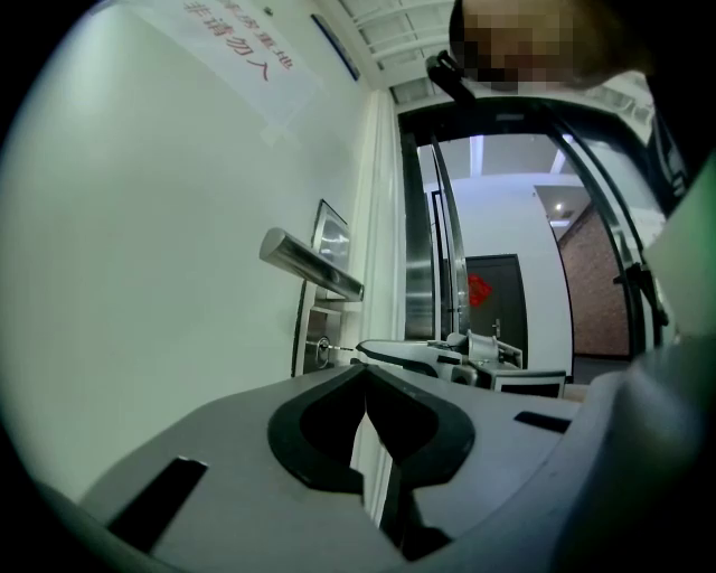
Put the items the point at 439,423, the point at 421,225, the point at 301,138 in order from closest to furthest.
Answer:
the point at 439,423 < the point at 301,138 < the point at 421,225

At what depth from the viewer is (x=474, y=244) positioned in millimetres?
3656

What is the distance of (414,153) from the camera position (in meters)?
0.877

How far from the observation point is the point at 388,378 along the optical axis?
0.284ft

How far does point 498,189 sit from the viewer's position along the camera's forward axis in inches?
122.41

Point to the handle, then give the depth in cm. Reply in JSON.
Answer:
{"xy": [310, 263], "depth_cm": 11.2}

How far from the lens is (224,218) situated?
0.378 ft

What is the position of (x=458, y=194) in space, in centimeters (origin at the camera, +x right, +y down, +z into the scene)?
(248.1, -231.8, 360.8)

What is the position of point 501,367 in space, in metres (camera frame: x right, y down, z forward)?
(0.105, 0.061, 0.096)

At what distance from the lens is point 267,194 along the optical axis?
152 mm

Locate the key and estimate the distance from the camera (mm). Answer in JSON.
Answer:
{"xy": [339, 347], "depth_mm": 228}

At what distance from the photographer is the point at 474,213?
3.509 metres

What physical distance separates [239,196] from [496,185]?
5.177m

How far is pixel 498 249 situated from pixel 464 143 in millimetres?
2690

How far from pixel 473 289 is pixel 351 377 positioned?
4.936 metres

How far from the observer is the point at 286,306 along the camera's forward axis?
173mm

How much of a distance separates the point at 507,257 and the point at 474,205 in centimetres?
171.4

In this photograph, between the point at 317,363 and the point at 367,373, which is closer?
the point at 367,373

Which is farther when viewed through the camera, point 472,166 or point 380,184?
point 472,166

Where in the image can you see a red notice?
(229, 39)
